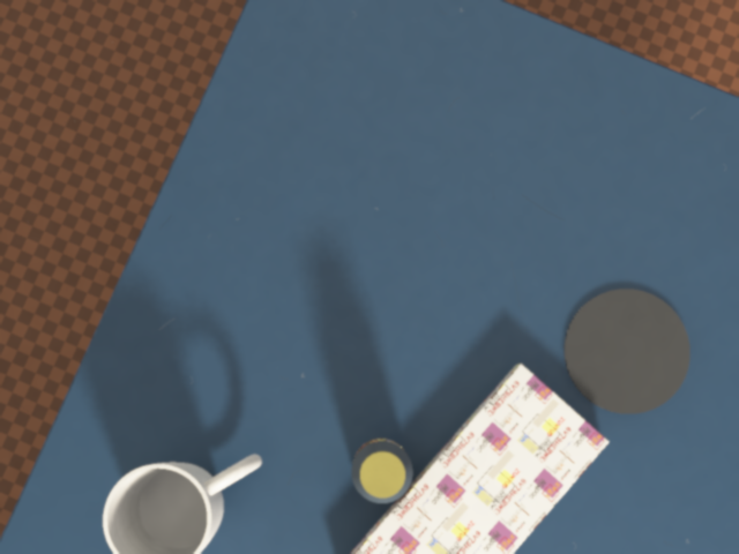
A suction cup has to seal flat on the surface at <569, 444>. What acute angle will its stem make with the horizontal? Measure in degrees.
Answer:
90
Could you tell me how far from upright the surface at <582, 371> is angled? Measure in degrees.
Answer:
90
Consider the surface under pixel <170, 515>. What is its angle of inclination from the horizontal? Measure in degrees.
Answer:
0
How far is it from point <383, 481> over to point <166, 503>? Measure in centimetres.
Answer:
19.1
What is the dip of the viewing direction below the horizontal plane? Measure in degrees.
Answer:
83
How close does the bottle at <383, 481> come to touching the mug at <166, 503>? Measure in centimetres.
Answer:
6.5
